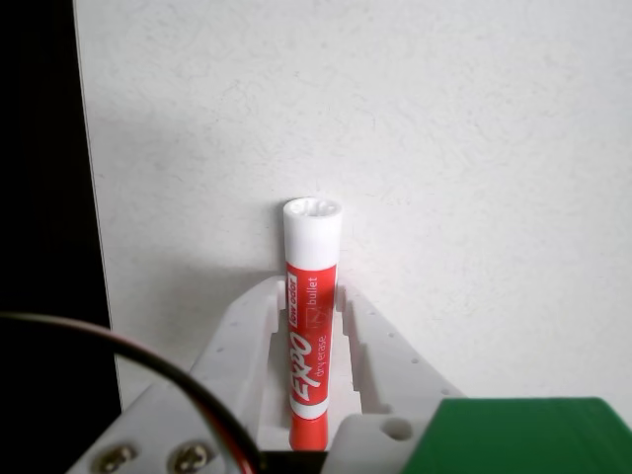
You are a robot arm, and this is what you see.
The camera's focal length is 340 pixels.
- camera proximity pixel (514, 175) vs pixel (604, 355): pixel (514, 175)
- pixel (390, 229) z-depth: 5.7 inches
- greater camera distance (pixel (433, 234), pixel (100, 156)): pixel (433, 234)
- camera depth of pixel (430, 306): 6.4 inches
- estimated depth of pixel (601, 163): 5.5 inches
